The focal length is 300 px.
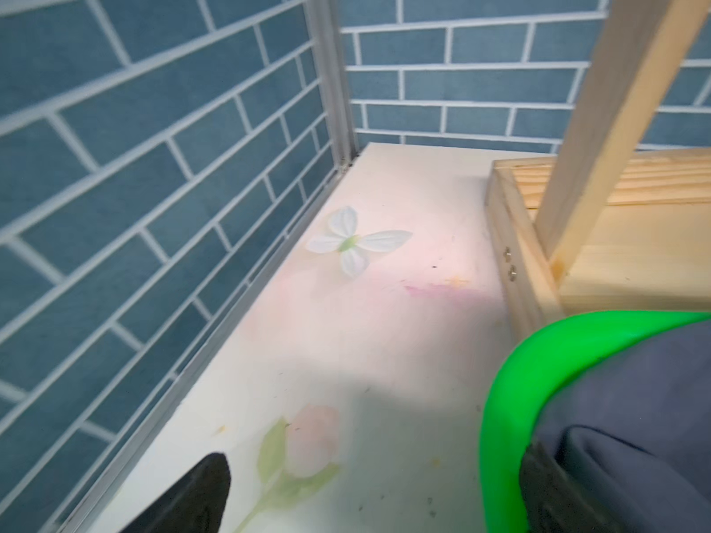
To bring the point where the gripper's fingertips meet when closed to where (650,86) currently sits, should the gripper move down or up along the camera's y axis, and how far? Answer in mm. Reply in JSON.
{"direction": "up", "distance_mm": 129}

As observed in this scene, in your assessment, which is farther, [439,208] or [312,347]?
[439,208]

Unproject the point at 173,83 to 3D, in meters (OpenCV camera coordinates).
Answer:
(-0.153, -0.144, 0.272)

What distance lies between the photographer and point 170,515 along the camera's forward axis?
64 mm

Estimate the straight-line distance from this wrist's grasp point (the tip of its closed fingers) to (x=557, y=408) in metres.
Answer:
0.073

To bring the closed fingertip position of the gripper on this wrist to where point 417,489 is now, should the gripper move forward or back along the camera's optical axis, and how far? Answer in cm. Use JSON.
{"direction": "forward", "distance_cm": 7.9}

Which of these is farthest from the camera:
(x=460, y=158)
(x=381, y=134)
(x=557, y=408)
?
(x=381, y=134)

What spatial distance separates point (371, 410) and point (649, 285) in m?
0.241

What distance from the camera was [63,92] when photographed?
21.2 cm

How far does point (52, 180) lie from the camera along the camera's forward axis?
0.214 metres

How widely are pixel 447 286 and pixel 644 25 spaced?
0.187 meters

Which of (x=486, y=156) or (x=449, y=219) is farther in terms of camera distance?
(x=486, y=156)

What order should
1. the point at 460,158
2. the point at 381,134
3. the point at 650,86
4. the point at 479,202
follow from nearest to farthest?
the point at 650,86 → the point at 479,202 → the point at 460,158 → the point at 381,134

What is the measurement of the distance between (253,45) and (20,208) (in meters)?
0.255

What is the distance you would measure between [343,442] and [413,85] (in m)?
0.397

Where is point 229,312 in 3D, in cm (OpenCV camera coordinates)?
(-14.7, 5.2, 35.7)

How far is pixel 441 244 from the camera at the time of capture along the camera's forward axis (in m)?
0.307

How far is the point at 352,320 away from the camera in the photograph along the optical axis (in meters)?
0.262

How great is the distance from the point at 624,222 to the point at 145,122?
431mm

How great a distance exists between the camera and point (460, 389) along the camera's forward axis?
0.675 feet

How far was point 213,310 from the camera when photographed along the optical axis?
1.125 feet

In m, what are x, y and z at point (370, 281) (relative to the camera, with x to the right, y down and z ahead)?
(0.015, 0.015, 0.289)

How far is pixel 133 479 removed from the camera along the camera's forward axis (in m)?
0.202

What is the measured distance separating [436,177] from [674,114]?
0.863 ft

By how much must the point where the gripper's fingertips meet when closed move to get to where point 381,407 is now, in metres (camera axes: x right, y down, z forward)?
(0.014, 0.038, 0.116)

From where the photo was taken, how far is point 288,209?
1.431ft

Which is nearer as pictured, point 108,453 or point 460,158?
point 108,453
